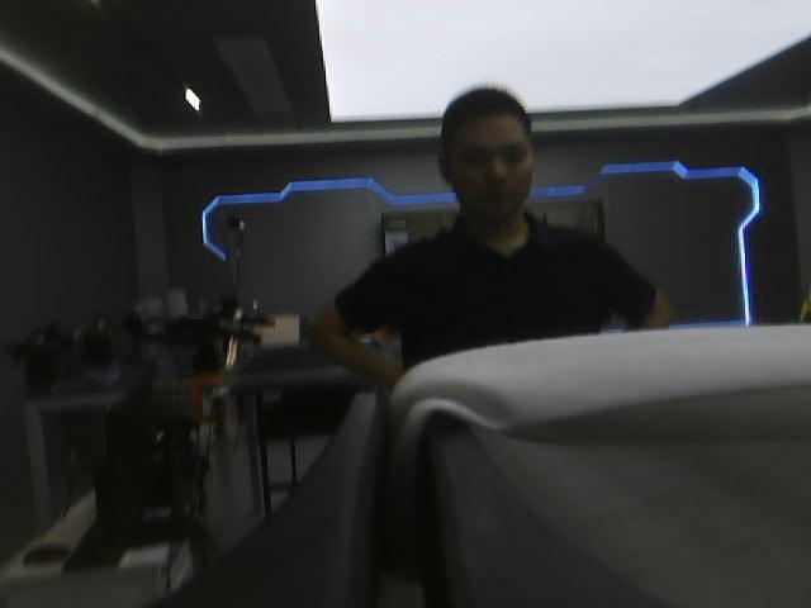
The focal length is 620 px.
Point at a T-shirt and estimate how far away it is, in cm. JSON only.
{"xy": [449, 291], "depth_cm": 91.6}
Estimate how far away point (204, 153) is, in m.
5.040
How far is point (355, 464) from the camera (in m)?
0.088
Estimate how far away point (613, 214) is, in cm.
507.3
